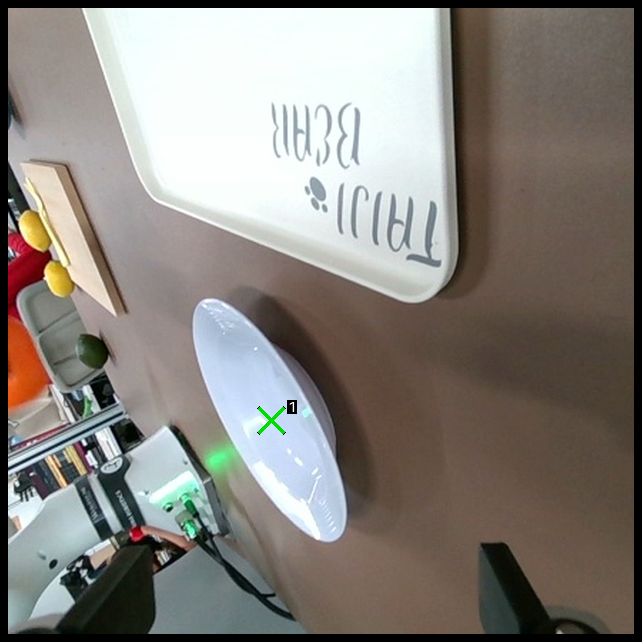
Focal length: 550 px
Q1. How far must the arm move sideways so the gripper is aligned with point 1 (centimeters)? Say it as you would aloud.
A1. Six centimetres to the left.

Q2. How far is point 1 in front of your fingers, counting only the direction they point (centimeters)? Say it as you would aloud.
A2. Thirty-four centimetres.

